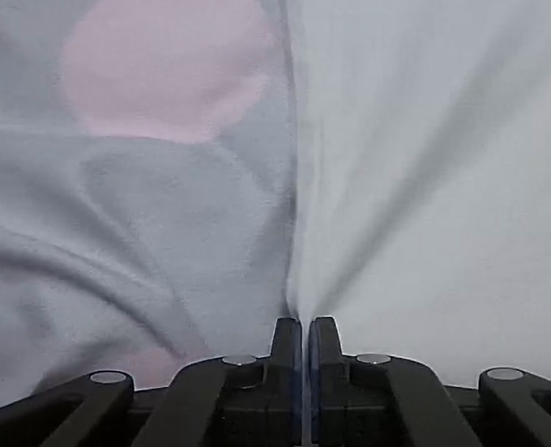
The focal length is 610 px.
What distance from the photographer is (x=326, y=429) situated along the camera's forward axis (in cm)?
10.0

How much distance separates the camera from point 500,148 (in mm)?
193

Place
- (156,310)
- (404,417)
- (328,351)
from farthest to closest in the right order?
1. (156,310)
2. (328,351)
3. (404,417)

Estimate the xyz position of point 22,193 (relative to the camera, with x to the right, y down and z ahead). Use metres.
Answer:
(-0.083, -0.009, 0.186)

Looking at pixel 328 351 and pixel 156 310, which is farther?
pixel 156 310

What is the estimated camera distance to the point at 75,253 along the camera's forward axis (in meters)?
0.18

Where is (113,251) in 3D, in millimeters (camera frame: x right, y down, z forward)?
(-50, 9, 183)

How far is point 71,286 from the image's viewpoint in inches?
7.15

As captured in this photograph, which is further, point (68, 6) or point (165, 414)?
point (68, 6)

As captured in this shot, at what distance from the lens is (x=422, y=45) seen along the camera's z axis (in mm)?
199

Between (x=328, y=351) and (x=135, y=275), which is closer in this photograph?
(x=328, y=351)

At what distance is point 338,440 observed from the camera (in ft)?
0.33

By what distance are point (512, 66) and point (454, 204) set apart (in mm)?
56

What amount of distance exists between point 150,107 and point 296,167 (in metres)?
0.05

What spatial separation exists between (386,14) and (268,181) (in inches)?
2.91

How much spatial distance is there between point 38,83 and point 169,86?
0.05 meters

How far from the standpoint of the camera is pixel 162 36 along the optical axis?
0.655ft

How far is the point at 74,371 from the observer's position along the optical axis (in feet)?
0.58

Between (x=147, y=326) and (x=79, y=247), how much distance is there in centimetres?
3.3

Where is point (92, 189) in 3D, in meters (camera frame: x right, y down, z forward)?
(-0.058, -0.010, 0.186)

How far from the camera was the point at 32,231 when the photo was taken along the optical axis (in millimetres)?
184

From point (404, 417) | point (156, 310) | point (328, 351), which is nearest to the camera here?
point (404, 417)

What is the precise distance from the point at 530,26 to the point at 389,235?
0.10m
